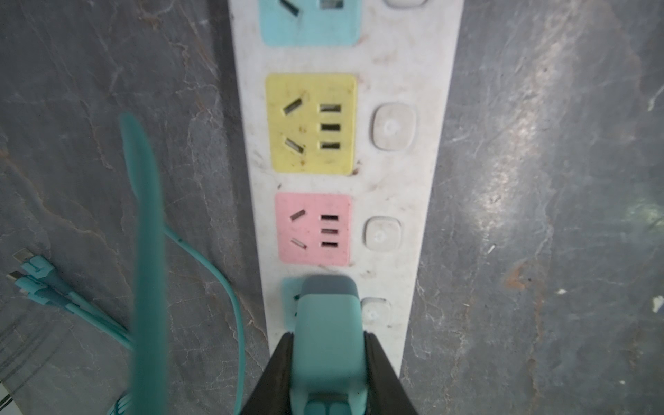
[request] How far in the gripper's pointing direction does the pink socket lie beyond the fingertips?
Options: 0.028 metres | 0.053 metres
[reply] 0.028 metres
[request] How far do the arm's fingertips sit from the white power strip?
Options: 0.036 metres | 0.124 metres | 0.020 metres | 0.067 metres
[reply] 0.067 metres
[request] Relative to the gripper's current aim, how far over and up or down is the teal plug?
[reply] left: 0.000 metres and up: 0.013 metres
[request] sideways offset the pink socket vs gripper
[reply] left: 0.008 metres
